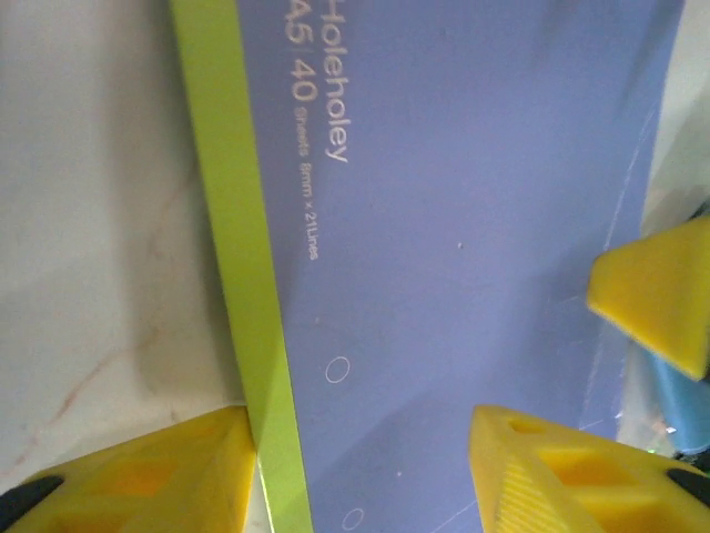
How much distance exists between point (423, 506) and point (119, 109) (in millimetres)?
132

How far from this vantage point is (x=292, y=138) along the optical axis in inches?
3.05

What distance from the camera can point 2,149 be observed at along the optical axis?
61 mm

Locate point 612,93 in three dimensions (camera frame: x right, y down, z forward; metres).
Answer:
(0.075, -0.049, 0.125)

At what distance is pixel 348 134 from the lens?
84 millimetres

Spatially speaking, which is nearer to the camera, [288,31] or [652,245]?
[288,31]

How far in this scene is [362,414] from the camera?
0.107 metres

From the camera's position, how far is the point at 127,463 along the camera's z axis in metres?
0.070

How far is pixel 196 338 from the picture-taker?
3.29 inches

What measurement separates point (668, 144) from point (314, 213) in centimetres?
14.3

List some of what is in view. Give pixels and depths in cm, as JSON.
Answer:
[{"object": "lime-green spine strip", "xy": [239, 222], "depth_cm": 7.6}, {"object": "thin lavender paper notebook", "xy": [466, 222], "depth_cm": 10.8}, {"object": "pale table", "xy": [89, 222], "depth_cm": 6.9}]

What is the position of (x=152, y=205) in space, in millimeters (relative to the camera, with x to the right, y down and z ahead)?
(-34, -10, 73)

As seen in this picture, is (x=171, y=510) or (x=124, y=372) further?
(x=124, y=372)

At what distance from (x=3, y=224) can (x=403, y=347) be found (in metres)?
0.082

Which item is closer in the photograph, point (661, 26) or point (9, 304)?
point (9, 304)

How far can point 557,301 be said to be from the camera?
0.139 meters

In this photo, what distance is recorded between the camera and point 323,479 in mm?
106
